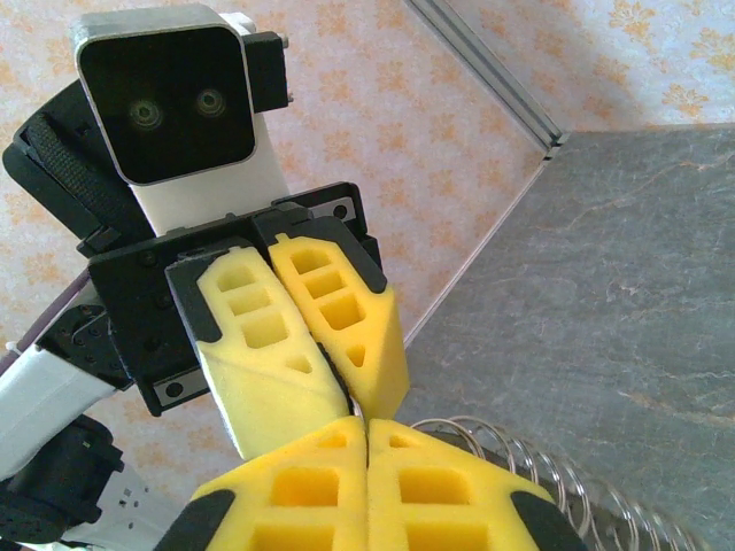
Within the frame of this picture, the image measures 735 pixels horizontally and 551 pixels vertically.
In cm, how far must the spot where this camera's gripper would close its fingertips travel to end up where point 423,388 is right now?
59.0

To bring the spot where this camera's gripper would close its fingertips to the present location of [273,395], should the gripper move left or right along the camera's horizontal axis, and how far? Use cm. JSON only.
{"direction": "left", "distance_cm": 2.2}

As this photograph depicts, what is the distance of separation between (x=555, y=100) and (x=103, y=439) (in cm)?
77.0

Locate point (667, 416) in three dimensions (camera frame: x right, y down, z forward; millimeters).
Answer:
(253, 123, 380)

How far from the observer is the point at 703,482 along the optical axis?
0.33 meters

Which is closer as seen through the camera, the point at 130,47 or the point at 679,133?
the point at 130,47

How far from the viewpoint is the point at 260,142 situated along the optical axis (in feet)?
0.50

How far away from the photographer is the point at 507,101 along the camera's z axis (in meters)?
0.78

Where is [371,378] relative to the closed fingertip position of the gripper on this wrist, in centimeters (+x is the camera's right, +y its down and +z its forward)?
(-0.1, -1.1, 0.9)

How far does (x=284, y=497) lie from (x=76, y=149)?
0.596 ft

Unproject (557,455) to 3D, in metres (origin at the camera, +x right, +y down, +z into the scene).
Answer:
(0.182, 0.180, 0.437)

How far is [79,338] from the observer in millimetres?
246

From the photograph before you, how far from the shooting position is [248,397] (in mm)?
104

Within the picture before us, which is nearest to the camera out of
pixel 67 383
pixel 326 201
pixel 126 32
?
pixel 126 32

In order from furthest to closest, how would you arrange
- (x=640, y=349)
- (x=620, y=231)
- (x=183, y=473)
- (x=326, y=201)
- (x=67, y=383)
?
(x=183, y=473) → (x=620, y=231) → (x=640, y=349) → (x=67, y=383) → (x=326, y=201)

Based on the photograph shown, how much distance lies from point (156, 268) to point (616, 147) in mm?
667

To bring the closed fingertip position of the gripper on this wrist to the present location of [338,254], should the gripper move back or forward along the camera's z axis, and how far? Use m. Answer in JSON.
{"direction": "forward", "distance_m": 0.041}

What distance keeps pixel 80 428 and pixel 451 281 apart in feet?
1.85

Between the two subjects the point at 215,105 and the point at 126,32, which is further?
the point at 215,105

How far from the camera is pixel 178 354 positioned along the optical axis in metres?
0.16

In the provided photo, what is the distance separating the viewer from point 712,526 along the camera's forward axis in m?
0.32

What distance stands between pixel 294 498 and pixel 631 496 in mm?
399

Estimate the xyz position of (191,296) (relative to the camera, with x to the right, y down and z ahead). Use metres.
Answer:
(-0.048, 0.007, 0.118)

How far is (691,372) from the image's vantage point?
0.39 meters

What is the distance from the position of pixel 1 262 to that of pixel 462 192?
74.4cm

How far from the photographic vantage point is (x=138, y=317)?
14.6 centimetres

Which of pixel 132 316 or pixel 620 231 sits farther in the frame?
pixel 620 231
